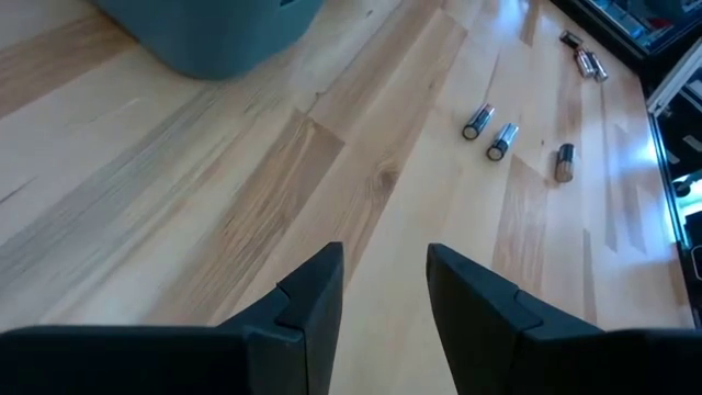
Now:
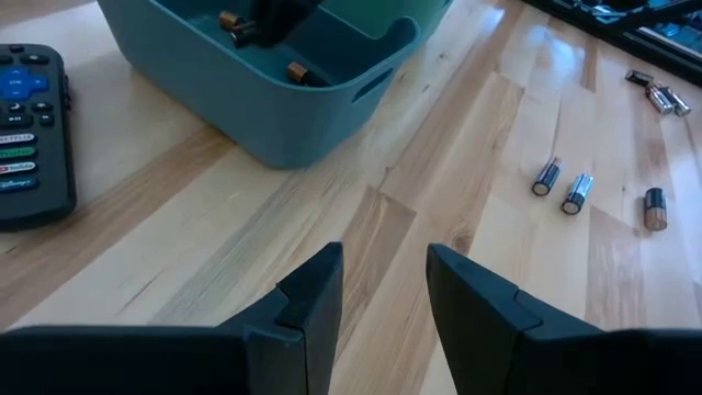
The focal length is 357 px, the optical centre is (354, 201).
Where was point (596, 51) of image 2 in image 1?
[538, 5]
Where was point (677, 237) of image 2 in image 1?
[578, 189]
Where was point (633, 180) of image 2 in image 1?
[551, 134]
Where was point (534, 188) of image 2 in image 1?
[464, 131]
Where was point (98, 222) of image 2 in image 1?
out of view
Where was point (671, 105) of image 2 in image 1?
[593, 70]
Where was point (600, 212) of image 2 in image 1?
[519, 161]
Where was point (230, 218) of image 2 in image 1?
[127, 128]
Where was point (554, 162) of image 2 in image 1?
[486, 108]
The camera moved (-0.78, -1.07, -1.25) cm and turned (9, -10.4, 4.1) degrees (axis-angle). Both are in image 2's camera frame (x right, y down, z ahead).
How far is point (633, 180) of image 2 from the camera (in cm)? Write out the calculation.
In image 1: (551, 134)
Lens distortion: small
With the camera's turn undone = (551, 134) rotated by (-9, 10.4, -4.1) degrees = (636, 168)
Disparity in y = 168 - 180 = -12 px
Pixels from centre = 168 - 201 = -33 px
Depth = (focal length * move down - pixels from centre * move ahead) / disparity = (357 * (-1.07) - (-33) * (-1.25)) / (-12) = (-381.99 - 41.25) / (-12) = -423.24 / (-12) = 35.3 cm
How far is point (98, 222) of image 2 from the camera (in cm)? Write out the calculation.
In image 1: out of view, so can't triangulate
Depth ≈ 18.8 cm
